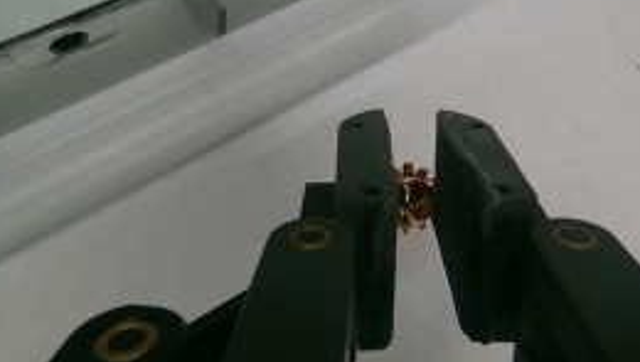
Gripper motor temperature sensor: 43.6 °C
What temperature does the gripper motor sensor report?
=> 43.6 °C
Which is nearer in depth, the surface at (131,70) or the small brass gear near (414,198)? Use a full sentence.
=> Out of the surface at (131,70) and the small brass gear near (414,198), closest to the camera is the small brass gear near (414,198).
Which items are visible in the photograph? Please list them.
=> Black gripper jaws, a small copper-coloured toothed object, a pale surface
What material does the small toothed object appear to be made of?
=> Copper-coloured metal
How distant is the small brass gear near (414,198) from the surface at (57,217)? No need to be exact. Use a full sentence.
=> The small brass gear near (414,198) lies at a distance from the surface at (57,217) of about 3 inches.
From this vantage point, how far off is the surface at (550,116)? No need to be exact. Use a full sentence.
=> The distance between the lens and the surface at (550,116) is 6 inches.
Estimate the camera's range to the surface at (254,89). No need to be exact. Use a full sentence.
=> Seen from the camera, the surface at (254,89) lies at a depth of 5 inches.
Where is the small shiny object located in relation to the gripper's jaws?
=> Between the two jaws
